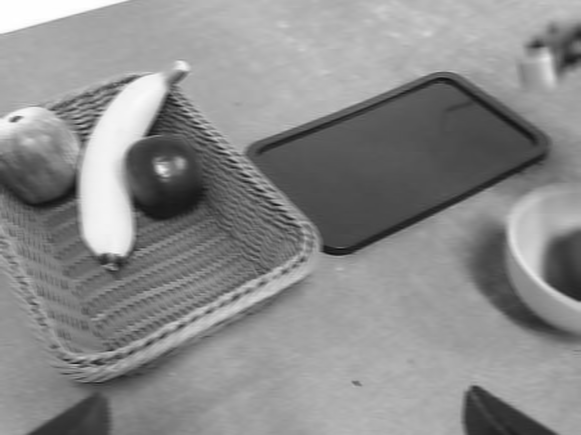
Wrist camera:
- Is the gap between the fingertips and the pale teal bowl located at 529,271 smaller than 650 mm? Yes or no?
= Yes.
